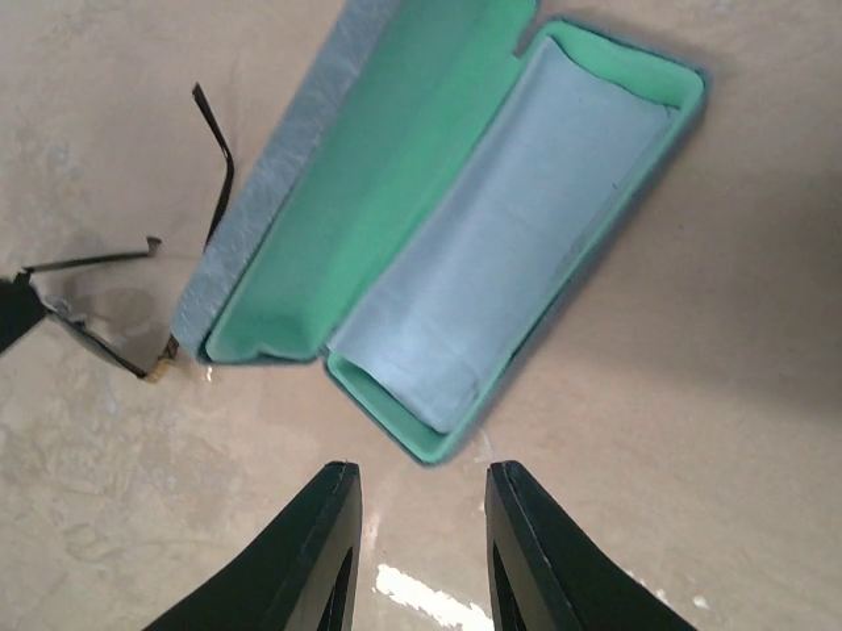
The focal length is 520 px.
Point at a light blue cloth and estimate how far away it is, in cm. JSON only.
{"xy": [445, 316], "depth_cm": 20.3}
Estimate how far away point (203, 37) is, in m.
0.29
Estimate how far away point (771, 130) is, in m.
0.16
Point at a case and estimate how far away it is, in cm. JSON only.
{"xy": [457, 158], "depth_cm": 19.6}
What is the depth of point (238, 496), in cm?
24.1
